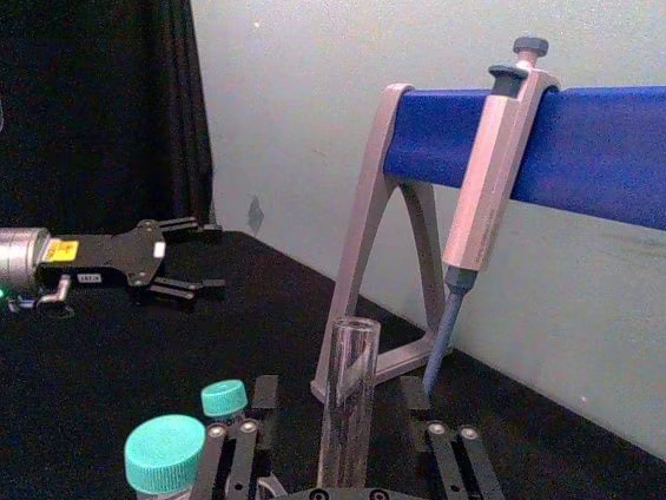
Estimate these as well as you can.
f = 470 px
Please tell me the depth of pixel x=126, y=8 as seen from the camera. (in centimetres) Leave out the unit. 87.6
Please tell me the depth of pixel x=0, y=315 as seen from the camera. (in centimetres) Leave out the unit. 59.5
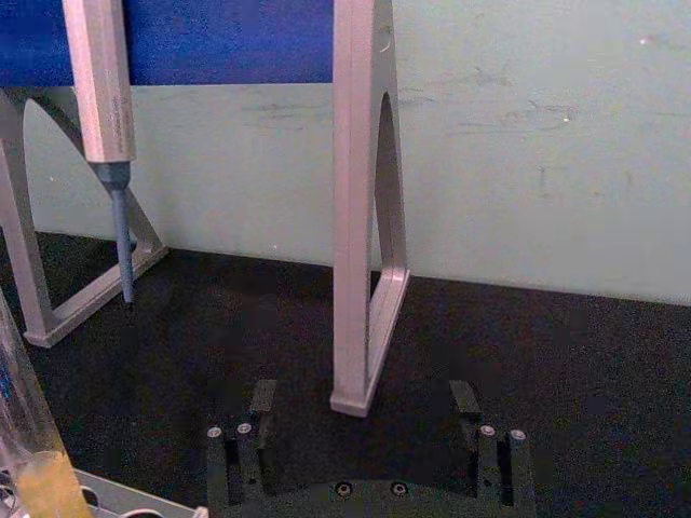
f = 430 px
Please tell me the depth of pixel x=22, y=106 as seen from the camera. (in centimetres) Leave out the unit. 32.0
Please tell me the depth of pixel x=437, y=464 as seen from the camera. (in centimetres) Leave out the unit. 25.4
